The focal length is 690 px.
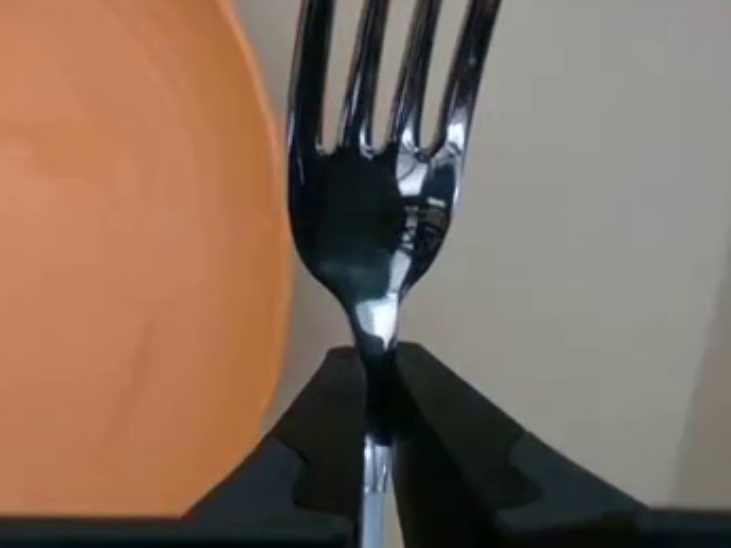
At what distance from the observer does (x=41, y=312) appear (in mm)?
179

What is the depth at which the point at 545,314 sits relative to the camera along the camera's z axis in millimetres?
182

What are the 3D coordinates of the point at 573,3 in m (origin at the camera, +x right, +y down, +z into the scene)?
(0.054, -0.071, 0.184)

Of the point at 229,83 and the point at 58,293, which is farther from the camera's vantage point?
the point at 58,293

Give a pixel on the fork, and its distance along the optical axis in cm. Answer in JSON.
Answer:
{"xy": [359, 223], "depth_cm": 10.5}

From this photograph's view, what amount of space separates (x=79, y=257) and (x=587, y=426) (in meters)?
0.140

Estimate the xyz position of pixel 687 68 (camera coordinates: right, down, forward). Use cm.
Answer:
(8.2, -5.3, 18.3)

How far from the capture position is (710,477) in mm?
180

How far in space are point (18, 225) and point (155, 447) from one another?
0.236 ft

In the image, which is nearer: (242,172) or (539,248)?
(242,172)

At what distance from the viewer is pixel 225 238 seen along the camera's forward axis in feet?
0.535

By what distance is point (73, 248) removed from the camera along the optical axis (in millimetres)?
179

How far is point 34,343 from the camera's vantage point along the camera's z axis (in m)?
0.179

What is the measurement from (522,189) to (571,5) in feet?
0.165

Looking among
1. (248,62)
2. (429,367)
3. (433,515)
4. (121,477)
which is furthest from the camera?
(121,477)

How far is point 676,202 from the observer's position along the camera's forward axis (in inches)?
7.16

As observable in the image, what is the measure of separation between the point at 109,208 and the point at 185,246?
2.6 cm

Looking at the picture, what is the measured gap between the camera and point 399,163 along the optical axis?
106mm
